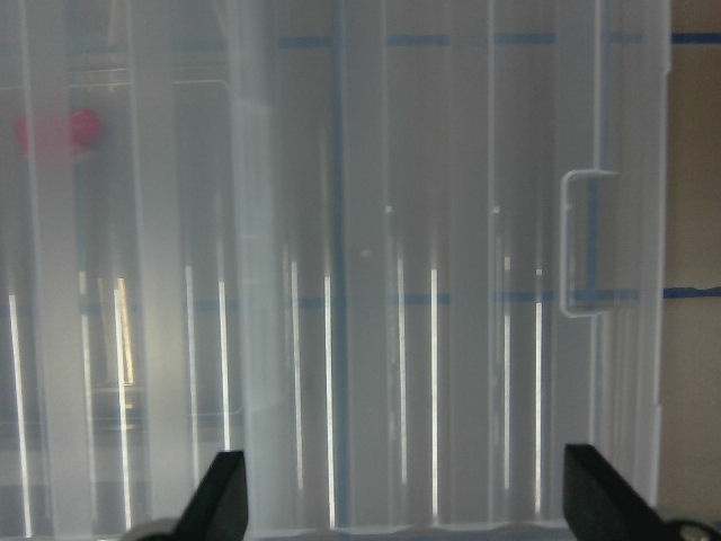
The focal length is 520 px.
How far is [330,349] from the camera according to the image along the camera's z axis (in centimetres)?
49.4

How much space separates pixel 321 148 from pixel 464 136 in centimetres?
13.3

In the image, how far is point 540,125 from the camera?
48.6 centimetres

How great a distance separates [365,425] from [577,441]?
0.676ft

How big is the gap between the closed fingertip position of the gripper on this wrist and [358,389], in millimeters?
341

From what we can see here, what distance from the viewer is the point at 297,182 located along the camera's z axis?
1.585ft

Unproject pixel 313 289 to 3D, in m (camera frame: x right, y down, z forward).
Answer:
(-0.045, 0.016, 0.490)

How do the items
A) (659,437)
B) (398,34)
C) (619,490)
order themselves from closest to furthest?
(619,490) < (398,34) < (659,437)

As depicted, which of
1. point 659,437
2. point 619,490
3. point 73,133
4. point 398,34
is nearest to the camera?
point 619,490

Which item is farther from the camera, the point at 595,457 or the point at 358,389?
the point at 358,389

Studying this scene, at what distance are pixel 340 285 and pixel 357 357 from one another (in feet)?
0.231

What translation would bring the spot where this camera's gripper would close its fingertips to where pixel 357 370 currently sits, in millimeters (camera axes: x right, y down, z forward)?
(-16, 35, 335)

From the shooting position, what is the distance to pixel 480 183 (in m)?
0.488

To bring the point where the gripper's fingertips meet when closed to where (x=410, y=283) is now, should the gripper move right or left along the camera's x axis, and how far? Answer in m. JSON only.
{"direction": "right", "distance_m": 0.034}

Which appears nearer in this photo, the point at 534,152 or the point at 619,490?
the point at 619,490

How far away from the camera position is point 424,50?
47.9cm

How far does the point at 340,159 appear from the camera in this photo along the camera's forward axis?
483 millimetres

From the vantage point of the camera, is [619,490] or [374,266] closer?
[619,490]

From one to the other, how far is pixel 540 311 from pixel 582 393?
3.59 inches

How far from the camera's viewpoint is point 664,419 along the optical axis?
1.669 feet

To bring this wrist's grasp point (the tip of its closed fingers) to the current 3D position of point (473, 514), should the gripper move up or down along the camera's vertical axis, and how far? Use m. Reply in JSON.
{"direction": "down", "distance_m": 0.177}

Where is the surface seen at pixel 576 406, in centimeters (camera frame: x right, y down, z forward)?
(20.7, 12.9, 50.4)

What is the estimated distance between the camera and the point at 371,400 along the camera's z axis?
49.8 centimetres

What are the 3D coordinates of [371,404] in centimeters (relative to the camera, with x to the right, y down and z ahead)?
(0.9, 12.5, 49.8)

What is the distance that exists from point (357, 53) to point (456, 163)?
136mm

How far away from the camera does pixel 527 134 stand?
1.595 ft

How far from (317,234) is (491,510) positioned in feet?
1.030
